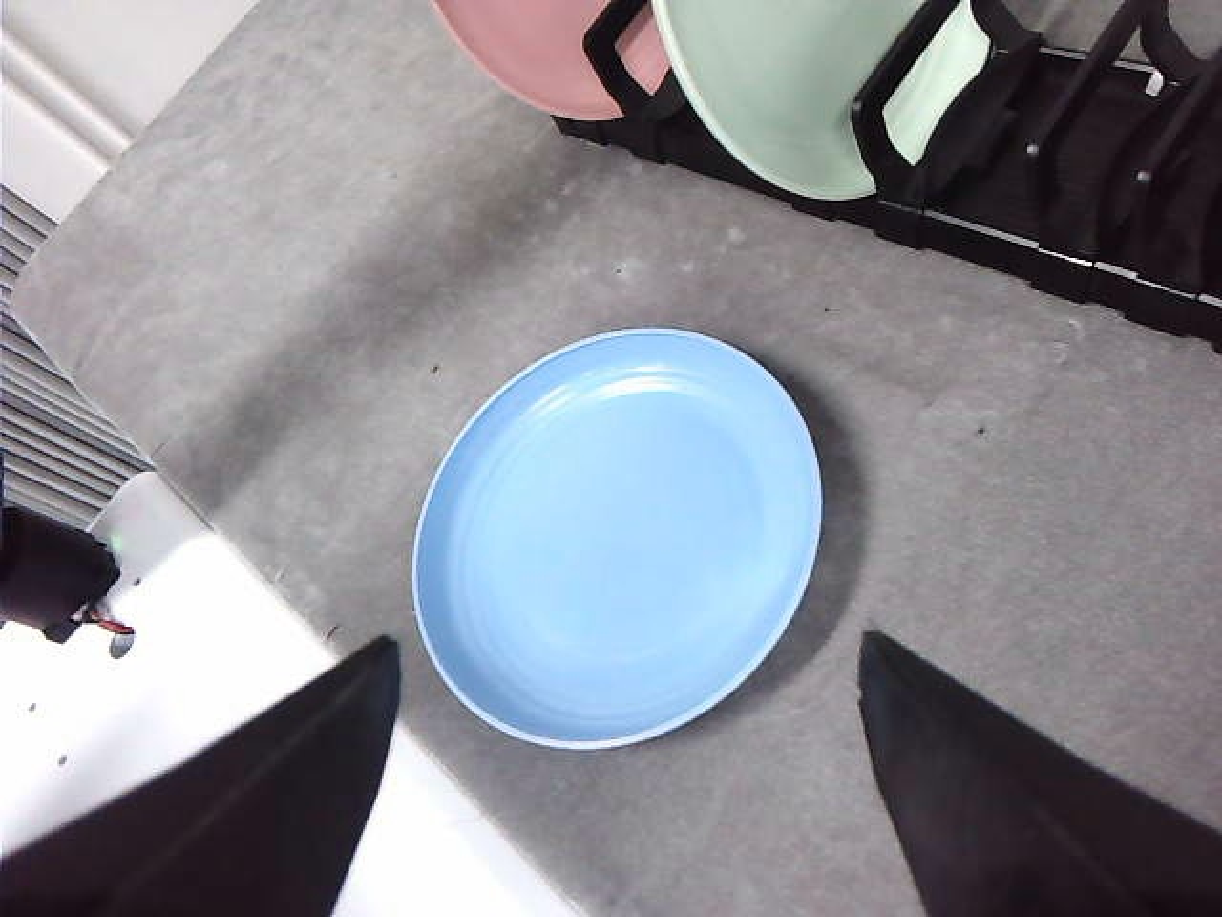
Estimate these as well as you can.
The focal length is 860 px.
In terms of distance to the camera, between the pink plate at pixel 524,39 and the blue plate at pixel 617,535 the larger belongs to the pink plate.
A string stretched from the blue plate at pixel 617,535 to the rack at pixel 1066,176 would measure 0.246 m.
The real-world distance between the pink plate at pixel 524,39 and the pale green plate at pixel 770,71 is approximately 0.171 m.
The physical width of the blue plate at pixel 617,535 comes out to 0.195 m.
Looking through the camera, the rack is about 0.363 m away.
